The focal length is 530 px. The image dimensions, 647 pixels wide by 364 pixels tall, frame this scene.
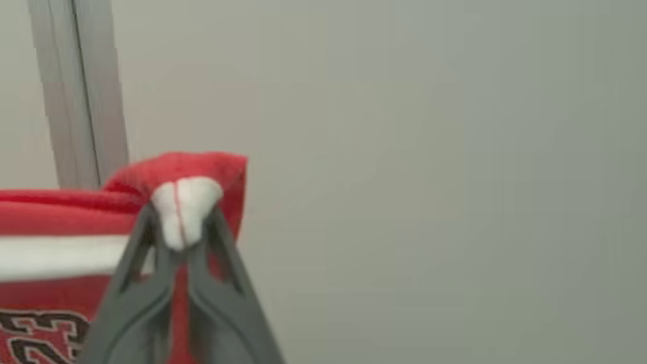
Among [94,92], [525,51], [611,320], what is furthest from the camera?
[611,320]

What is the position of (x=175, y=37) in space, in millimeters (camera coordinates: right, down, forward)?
(-120, -120, 418)

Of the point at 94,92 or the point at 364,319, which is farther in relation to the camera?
the point at 364,319

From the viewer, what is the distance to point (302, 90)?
44.2 cm

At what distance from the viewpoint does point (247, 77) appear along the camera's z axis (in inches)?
17.03

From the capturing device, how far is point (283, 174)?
455 millimetres

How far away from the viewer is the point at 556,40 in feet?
1.519

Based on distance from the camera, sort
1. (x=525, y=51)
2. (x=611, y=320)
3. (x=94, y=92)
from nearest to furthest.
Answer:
(x=94, y=92), (x=525, y=51), (x=611, y=320)

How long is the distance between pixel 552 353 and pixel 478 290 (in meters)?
0.093

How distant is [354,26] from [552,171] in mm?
203

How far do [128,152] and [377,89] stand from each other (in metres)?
0.214

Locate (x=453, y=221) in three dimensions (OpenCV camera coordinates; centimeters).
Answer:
(10.6, 3.3, 48.5)

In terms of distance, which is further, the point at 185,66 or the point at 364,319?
the point at 364,319

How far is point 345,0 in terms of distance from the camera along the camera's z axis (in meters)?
0.432

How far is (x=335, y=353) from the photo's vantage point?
499 millimetres

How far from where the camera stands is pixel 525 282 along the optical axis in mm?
507

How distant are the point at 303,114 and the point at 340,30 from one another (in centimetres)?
7.2

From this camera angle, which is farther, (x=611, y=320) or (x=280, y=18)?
(x=611, y=320)

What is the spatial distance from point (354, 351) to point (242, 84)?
0.264 metres

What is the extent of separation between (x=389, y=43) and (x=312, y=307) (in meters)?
0.237

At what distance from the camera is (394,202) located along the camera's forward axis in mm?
474

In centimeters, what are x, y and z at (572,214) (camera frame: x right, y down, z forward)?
(20.2, 2.7, 49.8)

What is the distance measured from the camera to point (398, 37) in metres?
0.444
